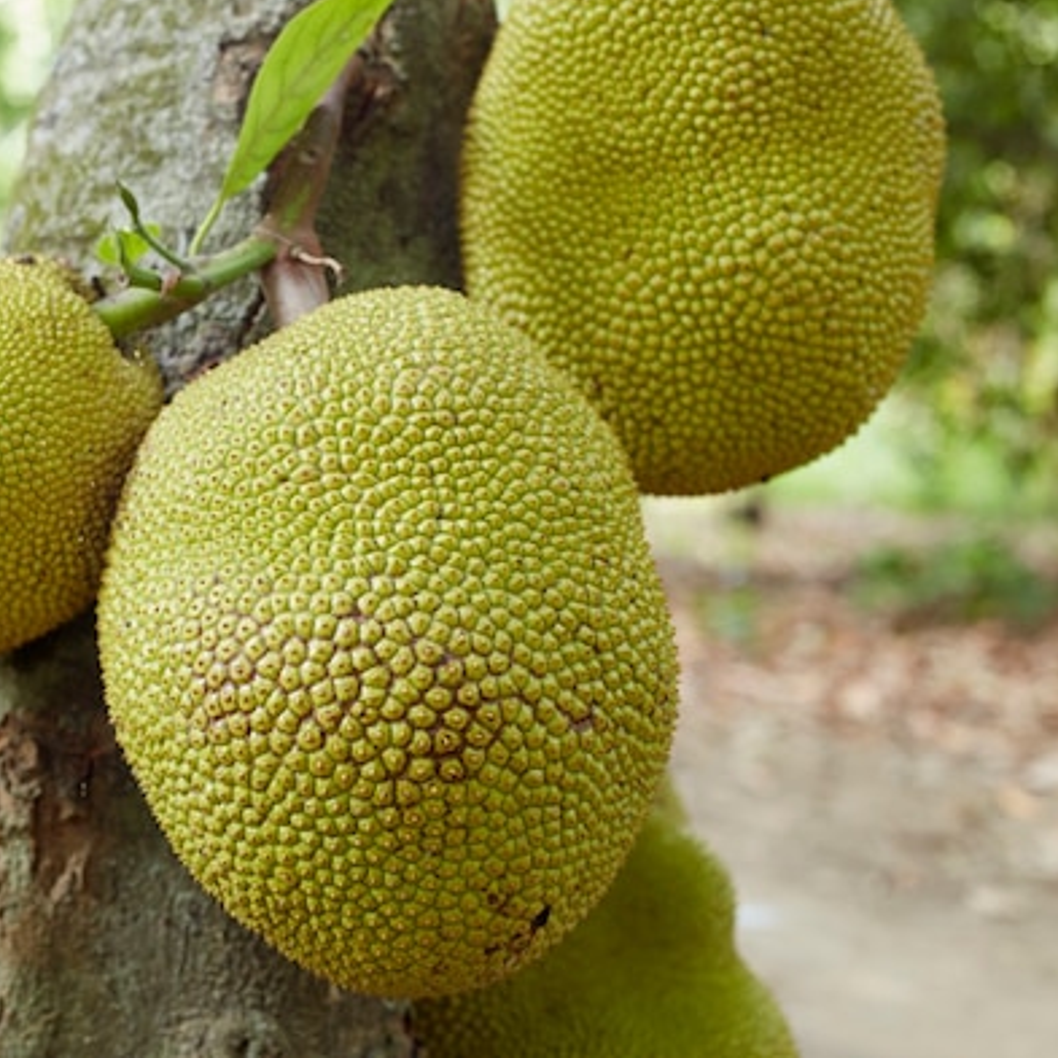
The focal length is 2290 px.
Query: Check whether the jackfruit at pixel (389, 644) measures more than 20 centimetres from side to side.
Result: Yes
